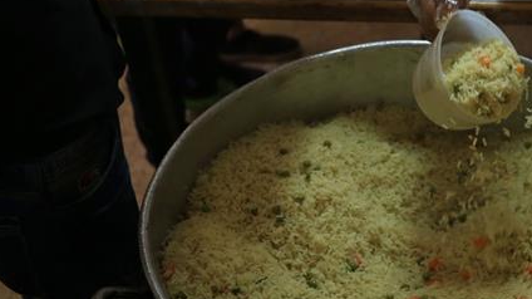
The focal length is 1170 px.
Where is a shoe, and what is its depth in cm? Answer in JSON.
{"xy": [257, 47], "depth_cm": 226.7}
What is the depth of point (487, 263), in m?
1.210
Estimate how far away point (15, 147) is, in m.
1.181
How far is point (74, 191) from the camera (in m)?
1.243
